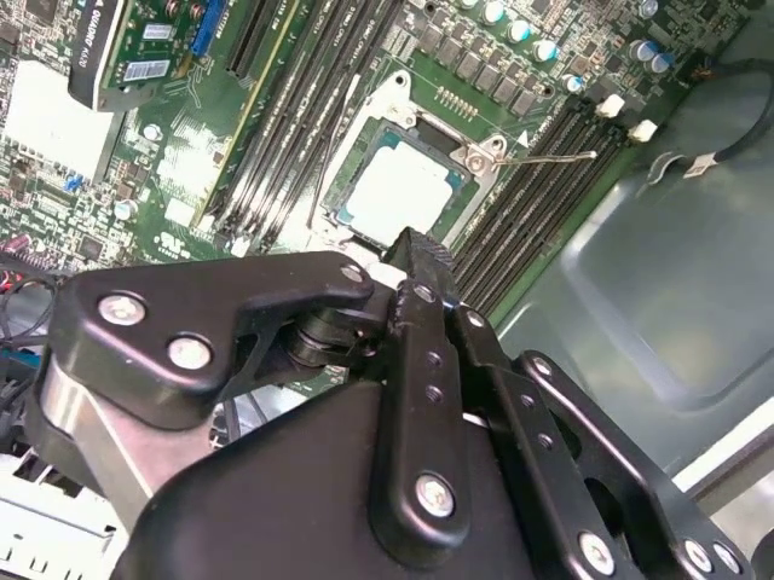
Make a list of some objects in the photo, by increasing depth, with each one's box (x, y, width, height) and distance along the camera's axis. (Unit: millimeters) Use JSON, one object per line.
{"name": "cylindrical capacitor", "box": [508, 19, 23, 23], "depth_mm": 209}
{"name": "cylindrical capacitor", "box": [533, 40, 26, 22], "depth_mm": 212}
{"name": "white plastic connector", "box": [596, 94, 29, 24], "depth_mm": 212}
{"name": "blue connector", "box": [190, 0, 37, 58], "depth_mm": 213}
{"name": "cylindrical capacitor", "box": [629, 40, 29, 23], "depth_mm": 214}
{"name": "black memory slot", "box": [226, 0, 55, 79], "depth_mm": 214}
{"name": "cylindrical capacitor", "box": [648, 53, 27, 21], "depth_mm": 215}
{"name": "white plastic connector", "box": [629, 120, 29, 23], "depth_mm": 217}
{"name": "cylindrical capacitor", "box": [562, 74, 22, 19], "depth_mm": 218}
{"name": "black memory slot", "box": [455, 102, 128, 176], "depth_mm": 228}
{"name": "black memory slot", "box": [262, 0, 141, 248], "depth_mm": 232}
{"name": "green expansion card", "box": [0, 0, 749, 323], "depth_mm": 239}
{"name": "black memory slot", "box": [462, 126, 143, 178], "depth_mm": 246}
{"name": "black memory slot", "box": [218, 1, 119, 232], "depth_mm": 247}
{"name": "black memory slot", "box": [455, 118, 133, 172], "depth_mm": 248}
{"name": "cylindrical capacitor", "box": [114, 199, 25, 22], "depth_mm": 251}

